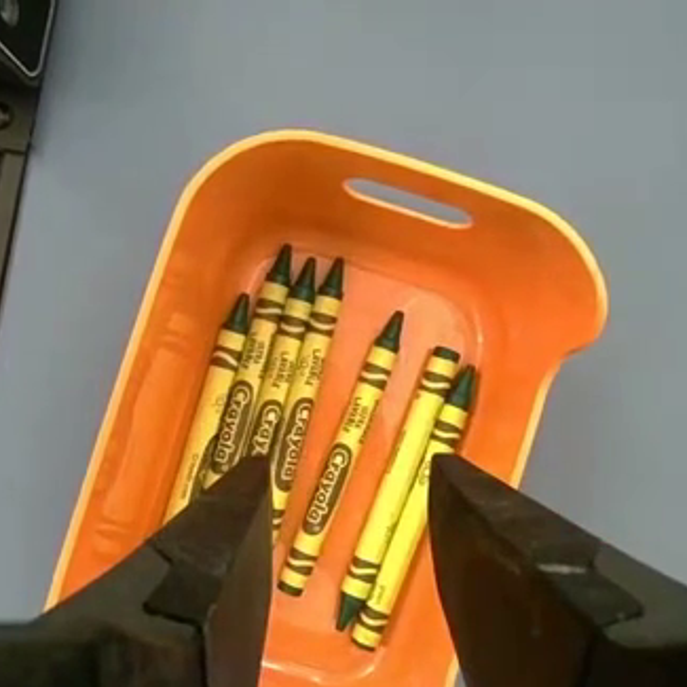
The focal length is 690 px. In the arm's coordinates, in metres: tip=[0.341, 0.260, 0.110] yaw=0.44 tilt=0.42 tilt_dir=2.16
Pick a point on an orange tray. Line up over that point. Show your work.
Orange tray: at (502, 233)
Where the gripper would land: (345, 458)
Gap right in the image ≈ 0.039 m
Gap up in the image ≈ 0.059 m
Image right, in the arm's axes = (cos(yaw), sin(yaw)) = (cos(0.44), sin(0.44)) = (0.905, 0.426)
Image up, in the arm's axes = (-sin(yaw), cos(yaw)) = (-0.426, 0.905)
Move = gap right × image right + gap up × image up = 0.039 × (0.905, 0.426) + 0.059 × (-0.426, 0.905) = (0.010, 0.070) m
Target = tip + move = (0.341, 0.260) + (0.010, 0.070) = (0.351, 0.330) m
Length of the move = √(0.010² + 0.070²) = 0.071 m
Already lined up (within 0.02 m)? 0.071 ≥ 0.02, so no
